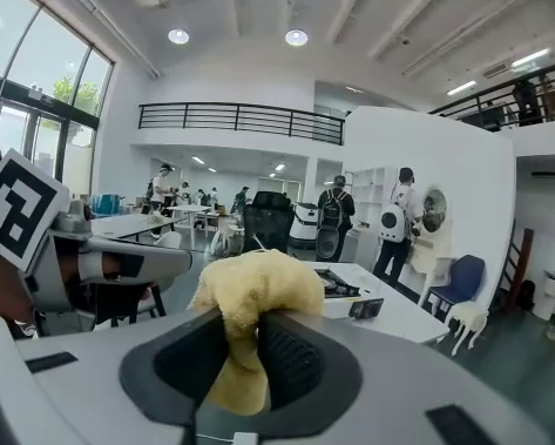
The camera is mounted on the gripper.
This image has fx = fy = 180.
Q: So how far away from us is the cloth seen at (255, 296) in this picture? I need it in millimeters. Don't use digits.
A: ninety-seven millimetres
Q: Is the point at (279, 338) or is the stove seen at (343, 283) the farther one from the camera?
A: the stove seen at (343, 283)
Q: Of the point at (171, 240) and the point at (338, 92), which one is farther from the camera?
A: the point at (338, 92)
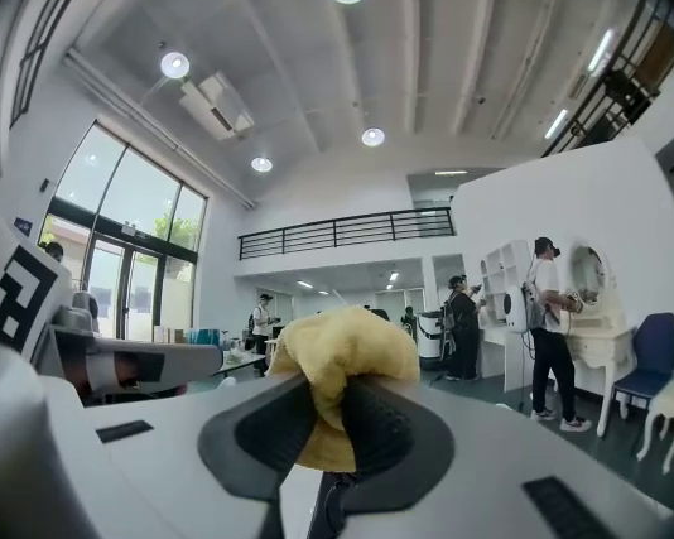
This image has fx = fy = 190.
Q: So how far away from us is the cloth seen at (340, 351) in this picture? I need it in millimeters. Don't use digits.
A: ninety-two millimetres
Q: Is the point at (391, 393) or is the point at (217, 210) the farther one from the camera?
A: the point at (217, 210)
